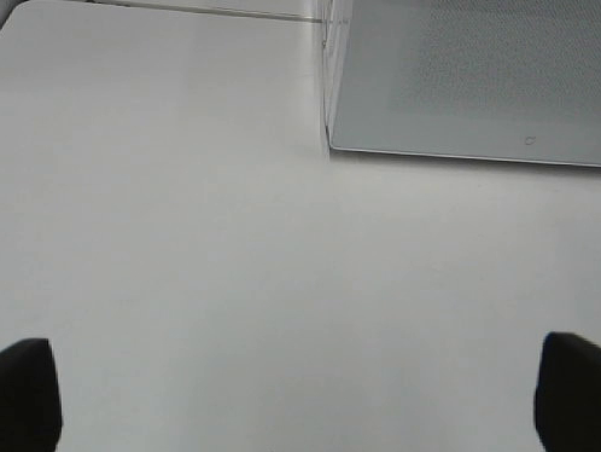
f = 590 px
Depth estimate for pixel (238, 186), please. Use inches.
Around 19.3in.

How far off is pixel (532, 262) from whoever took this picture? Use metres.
0.451m or so.

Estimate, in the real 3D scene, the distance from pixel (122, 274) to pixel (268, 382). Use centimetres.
Approximately 13.3cm.

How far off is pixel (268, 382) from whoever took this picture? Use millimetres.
About 378mm from the camera.

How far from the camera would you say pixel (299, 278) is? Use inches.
17.0in, roughly.

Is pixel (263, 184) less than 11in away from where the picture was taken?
Nope

